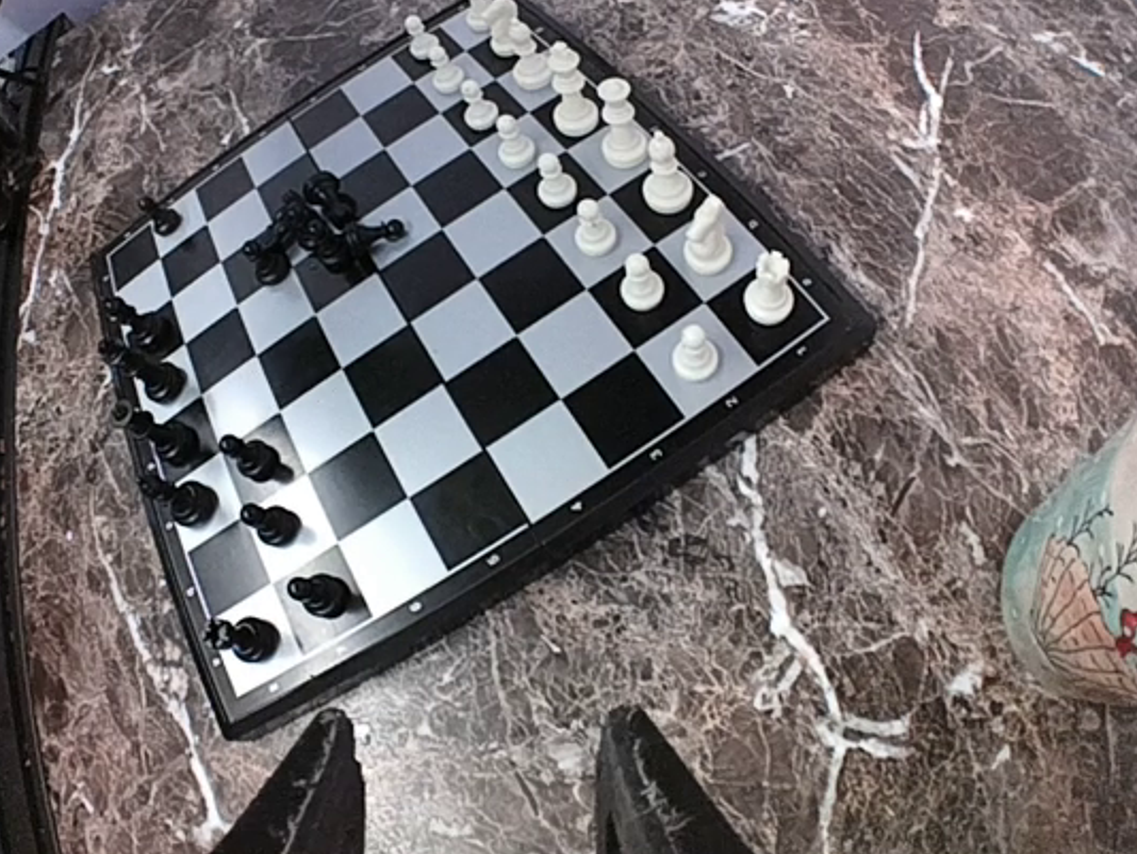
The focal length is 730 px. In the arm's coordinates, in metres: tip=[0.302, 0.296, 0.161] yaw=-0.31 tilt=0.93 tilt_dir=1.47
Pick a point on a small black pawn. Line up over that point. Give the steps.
Small black pawn: pixel (252, 637)
Spot straight below the gripper: (601, 717)
Gap right in the image ≈ -0.122 m
Gap up in the image ≈ 0.026 m
Image right, in the arm's axes = (cos(yaw), sin(yaw)) = (cos(-0.31), sin(-0.31)) = (0.952, -0.305)
Image up, in the arm's axes = (-sin(yaw), cos(yaw)) = (0.305, 0.952)
Move = gap right × image right + gap up × image up = -0.122 × (0.952, -0.305) + 0.026 × (0.305, 0.952) = (-0.108, 0.062) m
Goal = tip + move = (0.302, 0.296) + (-0.108, 0.062) = (0.194, 0.358) m
Length of the move = √((-0.108)² + 0.062²) = 0.125 m
Lined up before the move (within 0.02 m)? 0.125 ≥ 0.02, so no
